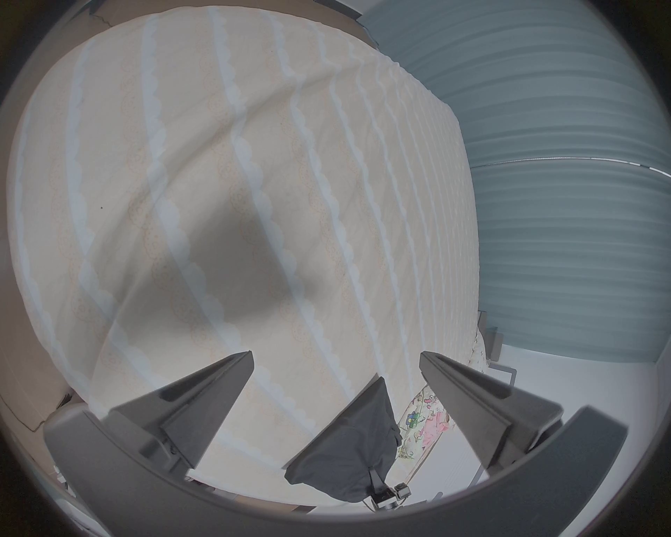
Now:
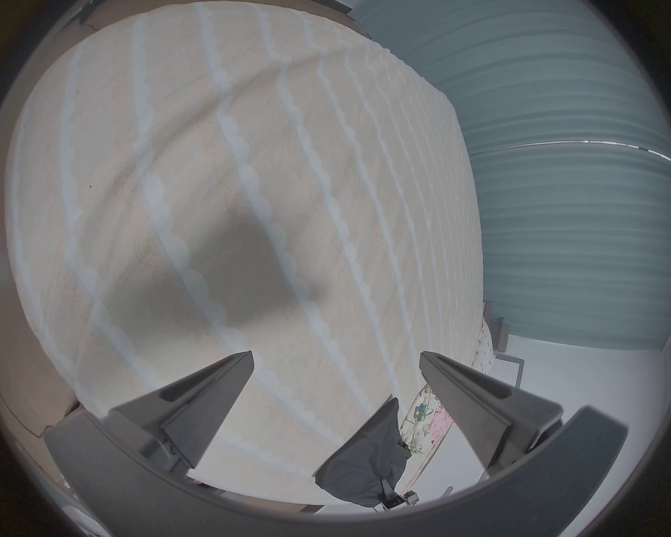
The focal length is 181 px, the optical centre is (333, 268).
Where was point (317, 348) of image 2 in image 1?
[319, 362]
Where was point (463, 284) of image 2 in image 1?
[458, 296]
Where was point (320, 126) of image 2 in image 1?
[331, 149]
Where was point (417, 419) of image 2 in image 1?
[409, 425]
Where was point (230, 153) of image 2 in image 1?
[244, 179]
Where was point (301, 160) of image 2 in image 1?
[312, 185]
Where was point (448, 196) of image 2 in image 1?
[448, 211]
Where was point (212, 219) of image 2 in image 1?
[227, 246]
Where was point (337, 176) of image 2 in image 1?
[344, 200]
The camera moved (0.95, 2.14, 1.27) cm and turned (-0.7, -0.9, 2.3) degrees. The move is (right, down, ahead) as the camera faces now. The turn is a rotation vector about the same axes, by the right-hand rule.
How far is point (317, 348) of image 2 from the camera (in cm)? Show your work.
Match in image 1: (319, 362)
Lens distortion: too large to triangulate
Depth by eye ≈ 19.1 cm
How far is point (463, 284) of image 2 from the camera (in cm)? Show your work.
Match in image 1: (458, 296)
Lens distortion: too large to triangulate
Depth by eye ≈ 59.8 cm
